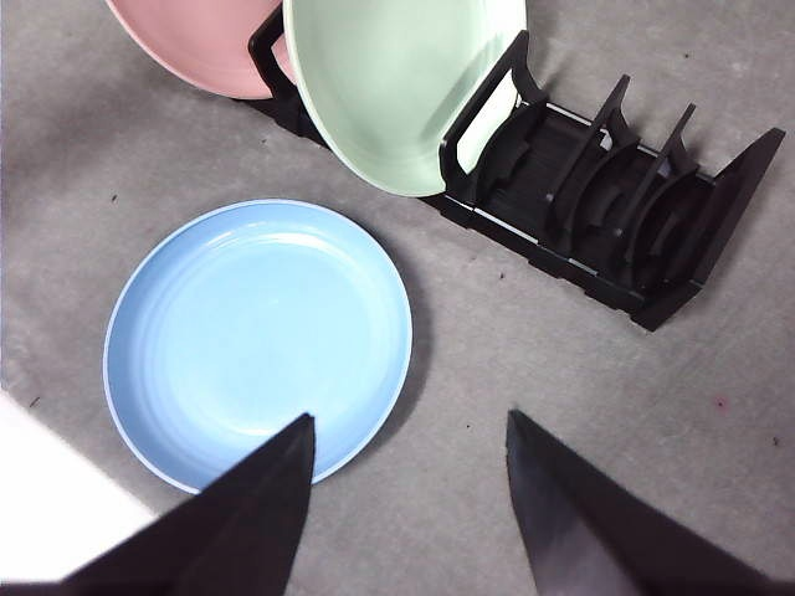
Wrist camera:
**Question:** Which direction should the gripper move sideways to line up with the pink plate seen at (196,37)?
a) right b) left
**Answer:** b

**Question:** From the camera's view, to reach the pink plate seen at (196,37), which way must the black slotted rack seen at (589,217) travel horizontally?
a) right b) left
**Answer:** b

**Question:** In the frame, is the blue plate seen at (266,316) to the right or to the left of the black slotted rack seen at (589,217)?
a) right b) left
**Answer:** b

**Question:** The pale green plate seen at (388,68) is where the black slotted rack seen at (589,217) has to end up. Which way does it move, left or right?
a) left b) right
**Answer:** a

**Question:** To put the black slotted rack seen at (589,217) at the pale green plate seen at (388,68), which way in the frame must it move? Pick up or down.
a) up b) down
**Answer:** a

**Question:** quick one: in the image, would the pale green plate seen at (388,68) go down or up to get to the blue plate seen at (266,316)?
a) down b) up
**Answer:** a

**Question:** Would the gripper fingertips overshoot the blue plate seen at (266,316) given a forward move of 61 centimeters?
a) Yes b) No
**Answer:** a

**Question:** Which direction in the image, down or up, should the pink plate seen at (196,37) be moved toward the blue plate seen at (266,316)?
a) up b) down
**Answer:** b

